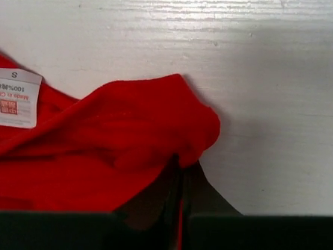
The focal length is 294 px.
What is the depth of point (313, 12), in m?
0.120
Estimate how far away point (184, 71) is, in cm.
13.6
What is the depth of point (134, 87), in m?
0.136
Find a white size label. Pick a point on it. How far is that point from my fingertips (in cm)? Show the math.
Where the fingertips would meet: at (184, 163), depth ~ 14.9 cm
White size label: at (9, 98), depth ~ 14.0 cm
Ahead = object depth - fingertip depth = 14.0 - 14.9 = -0.9 cm
Right of the fingertips ~ -8.5 cm
Down from the fingertips ~ -3.2 cm
Distance = sqrt(ahead**2 + right**2 + down**2) = sqrt((-0.9)**2 + (-8.5)**2 + (-3.2)**2) = 9.1 cm
